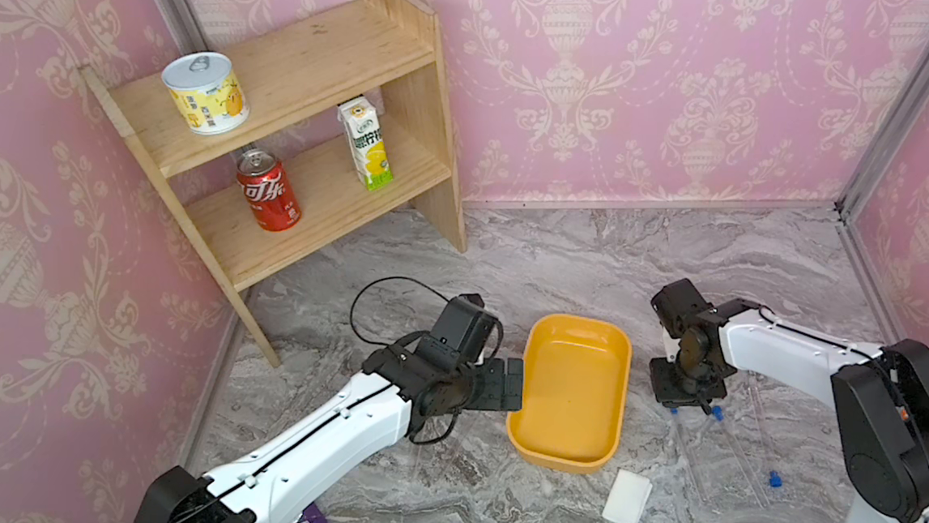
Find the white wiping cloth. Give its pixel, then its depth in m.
(629, 495), 0.863 m
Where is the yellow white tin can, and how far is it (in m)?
(206, 87), 0.673 m
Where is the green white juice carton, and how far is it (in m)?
(360, 118), 0.867 m
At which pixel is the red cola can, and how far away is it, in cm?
(262, 175), 82.1 cm
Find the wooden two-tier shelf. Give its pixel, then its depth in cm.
(263, 147), 115.6 cm
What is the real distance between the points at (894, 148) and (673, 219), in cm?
41.9
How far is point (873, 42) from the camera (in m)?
0.980
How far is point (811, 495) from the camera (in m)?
0.867
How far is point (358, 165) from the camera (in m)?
0.932
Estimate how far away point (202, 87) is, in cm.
67.5
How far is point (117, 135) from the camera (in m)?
0.638
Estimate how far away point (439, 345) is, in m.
0.653
